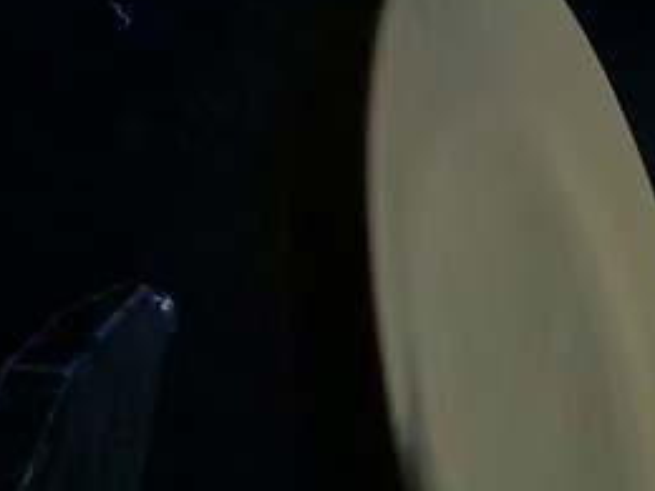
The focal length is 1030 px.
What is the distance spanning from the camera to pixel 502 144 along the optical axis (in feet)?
0.78

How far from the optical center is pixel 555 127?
0.892 feet

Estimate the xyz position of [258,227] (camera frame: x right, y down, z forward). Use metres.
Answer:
(-0.011, -0.003, 0.167)

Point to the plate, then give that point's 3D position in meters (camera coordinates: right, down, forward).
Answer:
(547, 389), at (0.049, 0.032, 0.227)

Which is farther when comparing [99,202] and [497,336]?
[497,336]

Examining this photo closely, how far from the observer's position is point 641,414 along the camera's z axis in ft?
0.89

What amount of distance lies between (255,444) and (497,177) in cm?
10.4

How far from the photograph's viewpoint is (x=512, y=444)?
0.643 ft

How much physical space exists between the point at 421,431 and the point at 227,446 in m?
0.04

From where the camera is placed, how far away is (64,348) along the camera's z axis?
0.10m

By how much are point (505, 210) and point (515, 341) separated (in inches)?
1.29

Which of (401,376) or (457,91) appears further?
(457,91)

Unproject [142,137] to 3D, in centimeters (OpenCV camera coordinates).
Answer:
(-2.7, -1.6, 15.0)

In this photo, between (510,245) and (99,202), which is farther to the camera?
(510,245)

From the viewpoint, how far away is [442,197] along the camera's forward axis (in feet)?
0.66

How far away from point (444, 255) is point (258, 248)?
4.2 cm

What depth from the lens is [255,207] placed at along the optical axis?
0.17 meters

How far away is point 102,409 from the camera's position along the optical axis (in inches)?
3.61
